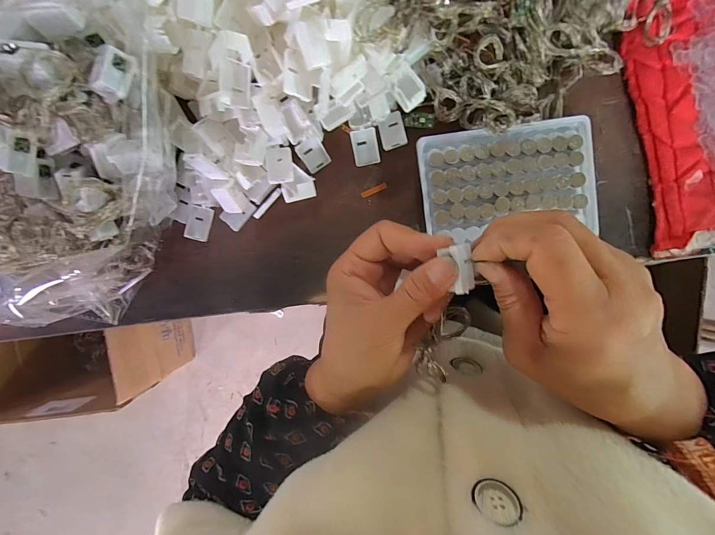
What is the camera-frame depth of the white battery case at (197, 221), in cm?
27.3
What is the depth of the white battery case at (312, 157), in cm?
26.5
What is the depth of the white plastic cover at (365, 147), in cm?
26.7
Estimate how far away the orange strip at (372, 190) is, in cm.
27.3
